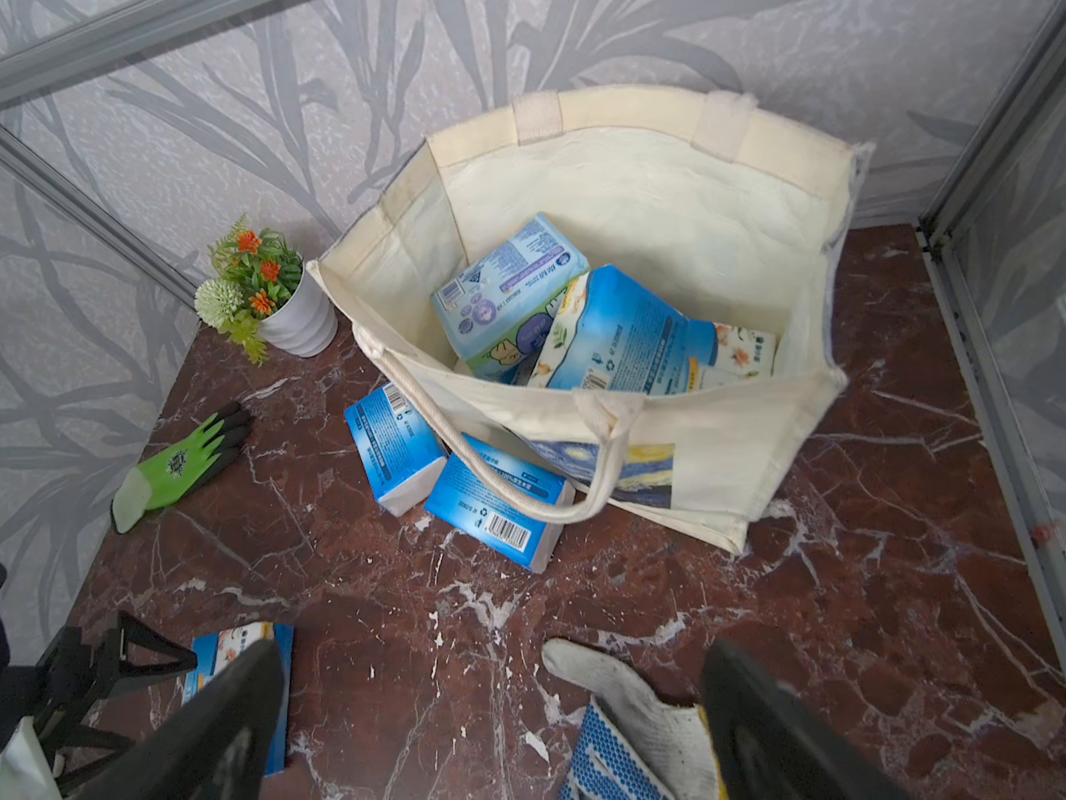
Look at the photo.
How far into the scene is the green glove, counting from the camera?
690 millimeters.
Hey, how wide's the bag?
329 millimeters.
How far are the green glove at (189, 462) and the barcoded tissue pack at (465, 504) from each other?
487 millimeters.
The green glove length?
245 millimeters.
Is the blue tissue pack at (496, 304) or is the barcoded tissue pack at (465, 504) the farther one from the camera?
The barcoded tissue pack.
